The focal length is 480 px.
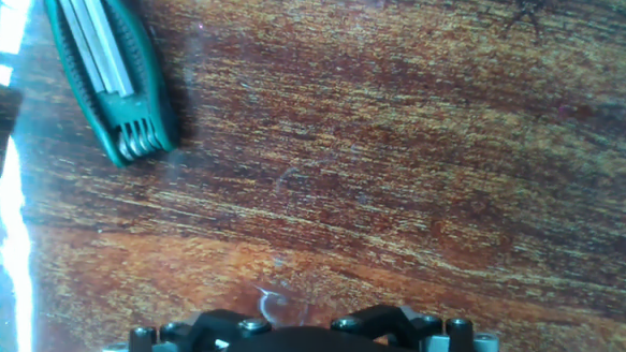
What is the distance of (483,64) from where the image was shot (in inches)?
10.74

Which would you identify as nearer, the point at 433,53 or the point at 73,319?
the point at 433,53

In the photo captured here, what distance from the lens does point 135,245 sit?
29.0cm

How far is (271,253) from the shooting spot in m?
0.288

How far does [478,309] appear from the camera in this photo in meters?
0.287

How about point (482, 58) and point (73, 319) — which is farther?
point (73, 319)

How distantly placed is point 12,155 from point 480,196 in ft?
0.903

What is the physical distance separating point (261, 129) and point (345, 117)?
4.9 centimetres

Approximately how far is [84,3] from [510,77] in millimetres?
235

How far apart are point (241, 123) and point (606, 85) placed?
0.675ft

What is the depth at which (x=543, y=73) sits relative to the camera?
0.891 ft

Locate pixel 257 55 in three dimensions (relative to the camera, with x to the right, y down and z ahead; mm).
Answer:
(-32, -69, 276)

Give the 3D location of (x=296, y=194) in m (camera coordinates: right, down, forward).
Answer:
(-0.009, 0.011, 0.284)

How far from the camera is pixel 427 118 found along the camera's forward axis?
27.7 centimetres

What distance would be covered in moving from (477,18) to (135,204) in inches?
8.76

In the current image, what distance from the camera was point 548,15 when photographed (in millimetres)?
270

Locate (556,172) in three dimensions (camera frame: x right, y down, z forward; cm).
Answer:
(13.8, -0.2, 27.7)

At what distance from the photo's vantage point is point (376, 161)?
0.920ft

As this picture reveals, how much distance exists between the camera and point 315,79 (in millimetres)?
277

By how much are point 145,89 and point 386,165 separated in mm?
140
